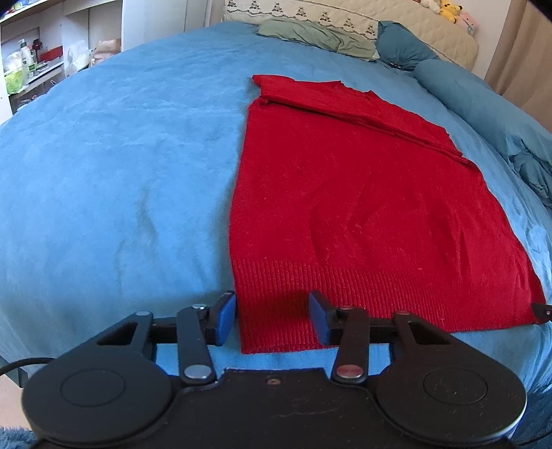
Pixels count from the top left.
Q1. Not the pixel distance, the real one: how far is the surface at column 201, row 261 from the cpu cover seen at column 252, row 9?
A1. This photo doesn't show any cpu cover.

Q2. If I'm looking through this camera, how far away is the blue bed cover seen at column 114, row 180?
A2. roughly 19.2 cm

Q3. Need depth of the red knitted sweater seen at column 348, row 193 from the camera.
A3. roughly 22.9 cm

